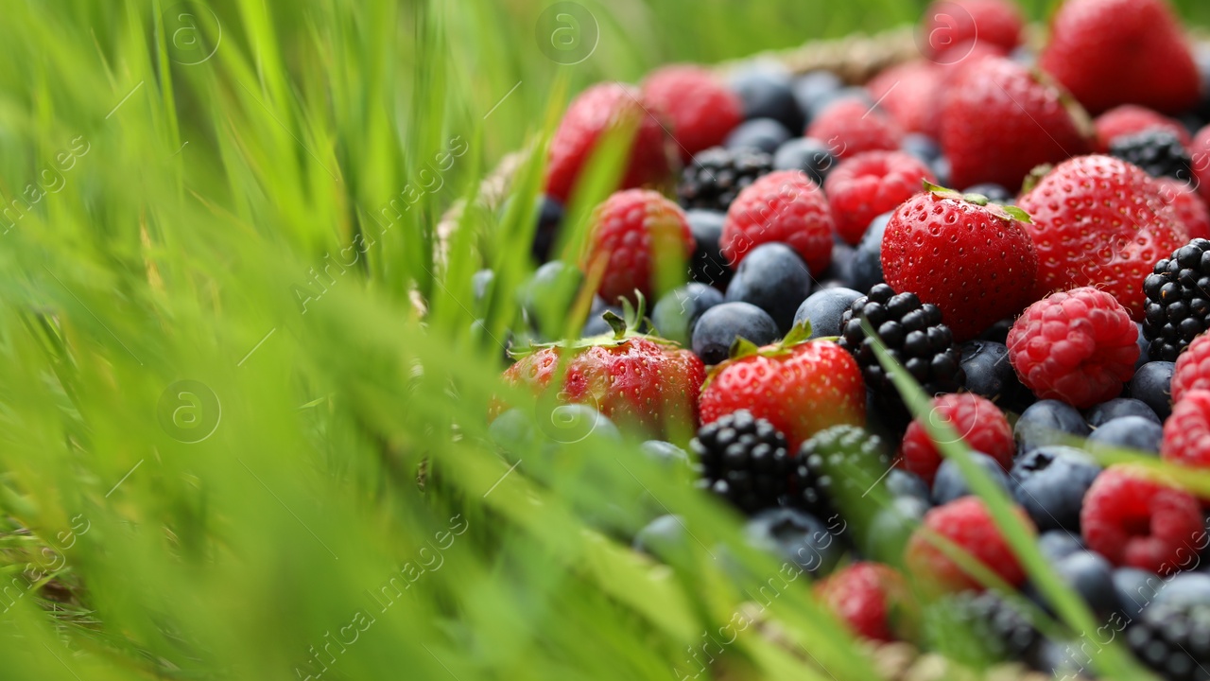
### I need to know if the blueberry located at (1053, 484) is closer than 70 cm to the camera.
yes

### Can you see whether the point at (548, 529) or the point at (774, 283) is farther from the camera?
The more distant is the point at (774, 283).

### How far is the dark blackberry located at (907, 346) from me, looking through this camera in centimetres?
It's 29 cm away.

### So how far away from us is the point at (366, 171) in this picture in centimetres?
30 cm from the camera.

